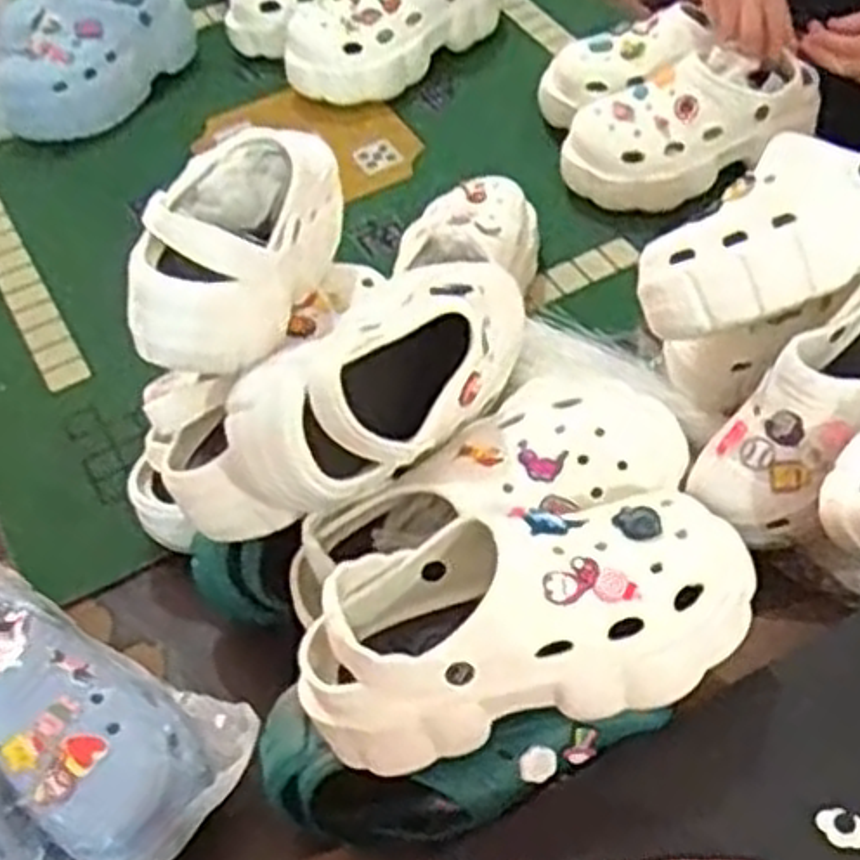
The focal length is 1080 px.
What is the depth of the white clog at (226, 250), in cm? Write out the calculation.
Endpoints: (242, 129), (241, 372)
Real size ≈ 15.9 cm
Apparent size = sqrt((242 - 241)^2 + (372 - 129)^2) = 243 px
Depth = focal length * real size / apparent size = 1080 * 15.9 / 243 = 70.7 cm
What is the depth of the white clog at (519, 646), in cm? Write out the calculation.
Endpoints: (296, 684), (754, 562)
Real size ≈ 27.4 cm
Apparent size = sqrt((754 - 296)^2 + (684 - 562)^2) = 474 px
Depth = focal length * real size / apparent size = 1080 * 27.4 / 474 = 62.4 cm
